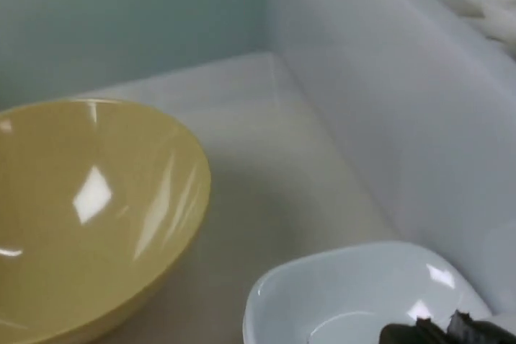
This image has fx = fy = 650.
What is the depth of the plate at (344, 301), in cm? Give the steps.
Actual size ~ 12.6 cm
Opposite edges: (243, 324), (467, 281)
Size in the image = sqrt((467 - 243)**2 + (324 - 281)**2) = 228 px
Distance from the camera = focal length * actual size / size in the image = 650 * 12.6 / 228 = 35.9 cm
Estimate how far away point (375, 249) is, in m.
0.386
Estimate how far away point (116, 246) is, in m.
0.454
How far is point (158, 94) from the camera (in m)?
0.634
